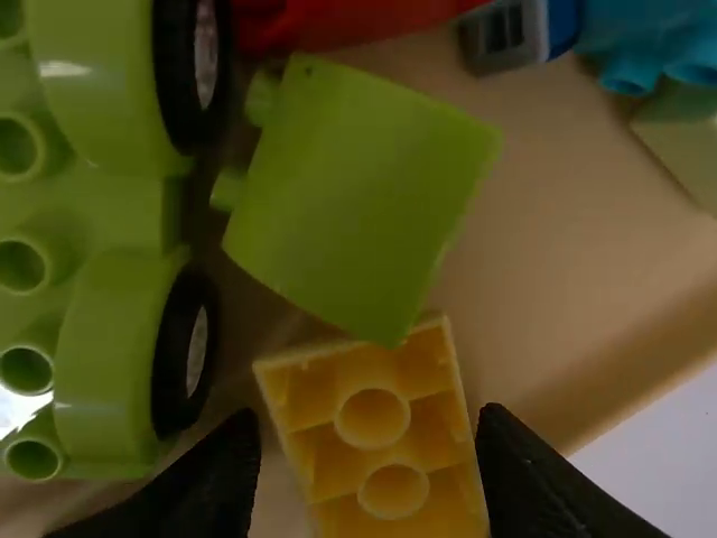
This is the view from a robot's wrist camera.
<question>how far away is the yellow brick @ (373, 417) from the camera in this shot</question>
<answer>approx. 80 mm</answer>
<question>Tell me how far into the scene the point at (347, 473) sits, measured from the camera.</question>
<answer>approx. 82 mm</answer>
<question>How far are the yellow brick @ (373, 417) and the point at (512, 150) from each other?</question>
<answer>approx. 58 mm</answer>
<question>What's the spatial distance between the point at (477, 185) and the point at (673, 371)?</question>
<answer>approx. 77 mm</answer>
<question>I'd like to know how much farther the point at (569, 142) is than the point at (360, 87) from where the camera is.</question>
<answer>approx. 29 mm</answer>
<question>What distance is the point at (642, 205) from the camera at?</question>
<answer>approx. 91 mm</answer>
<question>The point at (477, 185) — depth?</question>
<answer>approx. 56 mm</answer>
